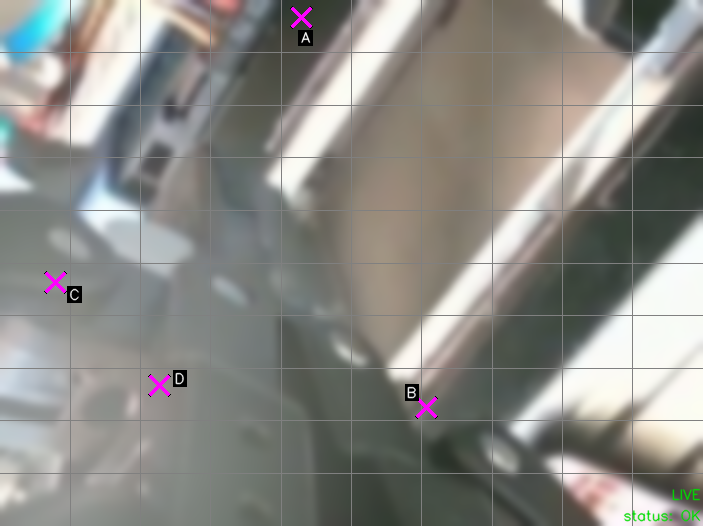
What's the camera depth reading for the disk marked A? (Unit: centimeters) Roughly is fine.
20 cm
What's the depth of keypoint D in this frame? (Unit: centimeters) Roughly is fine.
10 cm
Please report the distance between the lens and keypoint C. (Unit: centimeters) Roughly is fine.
11 cm
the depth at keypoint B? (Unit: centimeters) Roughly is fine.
22 cm
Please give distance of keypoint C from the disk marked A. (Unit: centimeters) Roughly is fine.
11 cm
